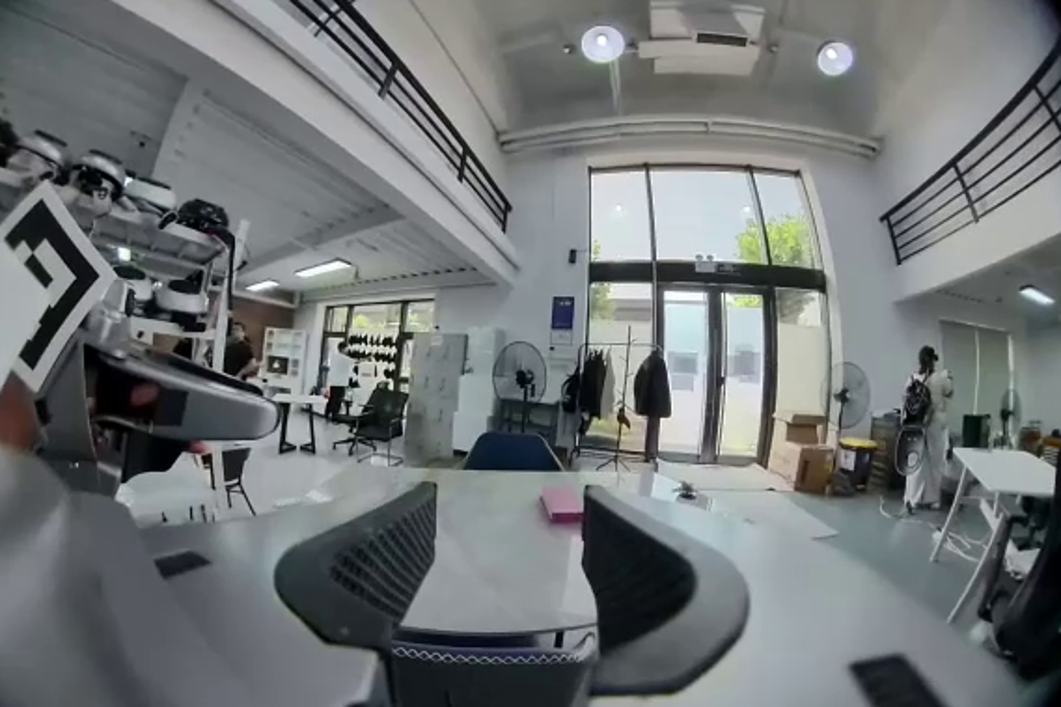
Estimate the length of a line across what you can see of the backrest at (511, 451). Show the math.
Real span ≈ 35.1 cm
Edges: (471, 449), (553, 454)
Apparent span = √((553 - 471)² + (454 - 449)²) = 82 px
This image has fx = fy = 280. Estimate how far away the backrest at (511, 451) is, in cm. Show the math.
Depth = focal length × real span / apparent span = 280 × 35.1 / 82 = 119.9 cm
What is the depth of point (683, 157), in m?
3.463
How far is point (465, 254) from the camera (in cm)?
306.5
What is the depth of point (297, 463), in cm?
292.0
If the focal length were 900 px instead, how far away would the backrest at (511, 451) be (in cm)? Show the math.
Depth = focal length × real span / apparent span = 900 × 35.1 / 82 = 385.2 cm
